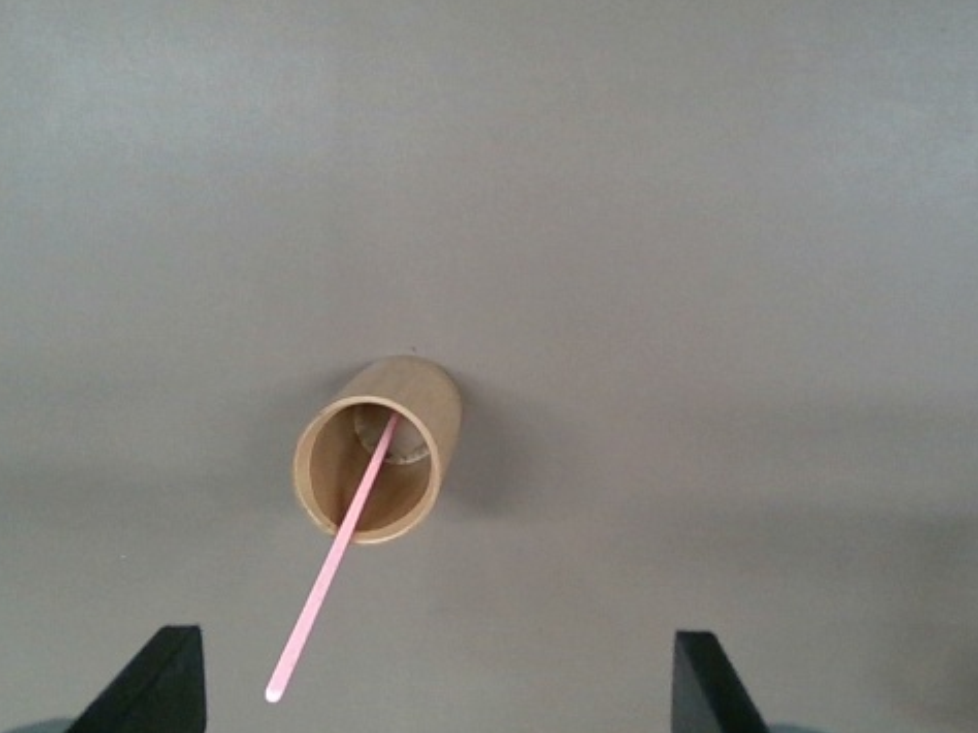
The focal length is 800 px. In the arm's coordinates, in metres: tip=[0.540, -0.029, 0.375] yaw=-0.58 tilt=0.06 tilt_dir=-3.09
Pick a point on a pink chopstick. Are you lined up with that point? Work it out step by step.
Pink chopstick: at (300, 634)
Going straight down, the gripper lands at: (507, 362)
Error right in the image ~ -0.091 m
Error up in the image ~ -0.098 m
Image right, in the arm's axes = (cos(yaw), sin(yaw)) = (cos(-0.58), sin(-0.58)) = (0.836, -0.548)
Image up, in the arm's axes = (-sin(yaw), cos(yaw)) = (0.548, 0.836)
Move = error right * image right + error up * image up = -0.091 * (0.836, -0.548) + (-0.098) * (0.548, 0.836) = (-0.130, -0.032) m
Target = tip + move = (0.540, -0.029) + (-0.130, -0.032) = (0.410, -0.061) m
Length of the move = sqrt((-0.130)**2 + (-0.032)**2) = 0.134 m
Lined up (within 0.02 m)? 0.134 >= 0.02, so no
